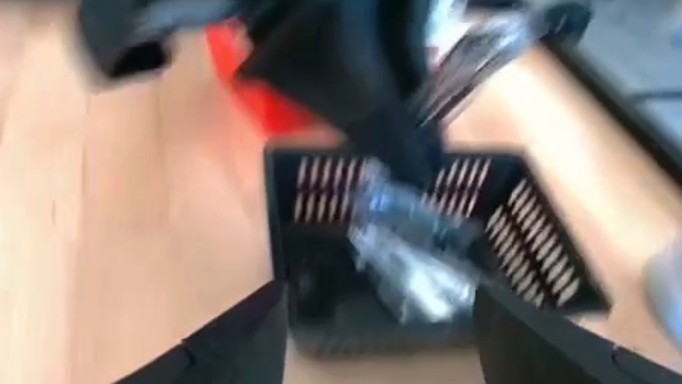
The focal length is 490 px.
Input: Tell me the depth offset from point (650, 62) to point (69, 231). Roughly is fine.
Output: -2265 millimeters
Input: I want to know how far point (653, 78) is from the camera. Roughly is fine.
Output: 2428 millimeters
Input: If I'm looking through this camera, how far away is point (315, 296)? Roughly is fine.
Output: 261 millimeters
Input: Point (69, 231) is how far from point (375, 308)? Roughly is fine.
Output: 172 millimeters
